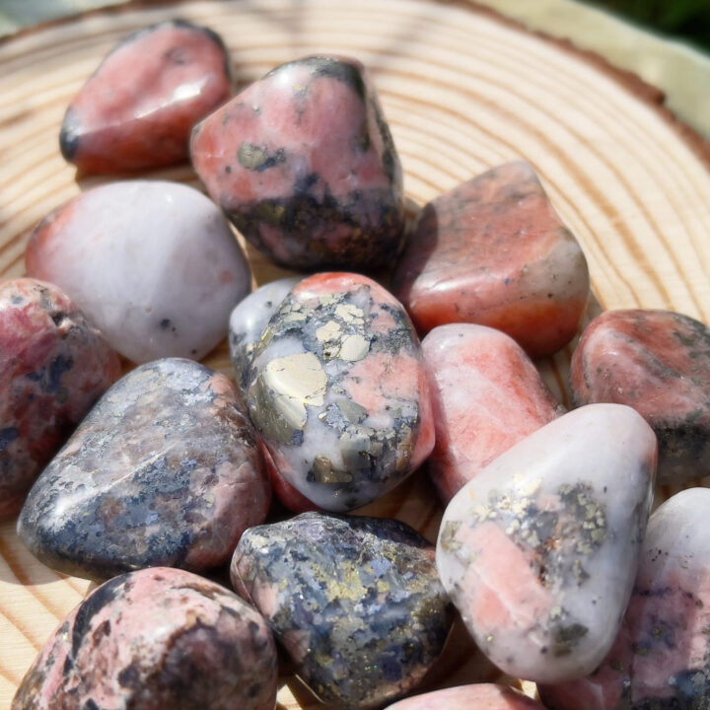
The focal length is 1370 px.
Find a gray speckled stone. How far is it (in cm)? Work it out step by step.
Position in the image: (150, 477)
Edges: (34, 552), (245, 418)
Size in the image = √((245 - 34)² + (552 - 418)²) = 250 px
Physical size ≈ 2.5 cm
Distance from the camera = focal length · physical size / size in the image = 1370 · 2.5 / 250 = 13.7 cm
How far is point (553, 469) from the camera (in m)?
0.123
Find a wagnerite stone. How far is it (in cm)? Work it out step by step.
Position in the image: (551, 542)
Edges: (502, 669), (608, 404)
Size in the image = √((608 - 502)² + (669 - 404)²) = 285 px
Physical size ≈ 2.5 cm
Distance from the camera = focal length · physical size / size in the image = 1370 · 2.5 / 285 = 12.0 cm
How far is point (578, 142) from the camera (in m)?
0.178
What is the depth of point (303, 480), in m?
0.133
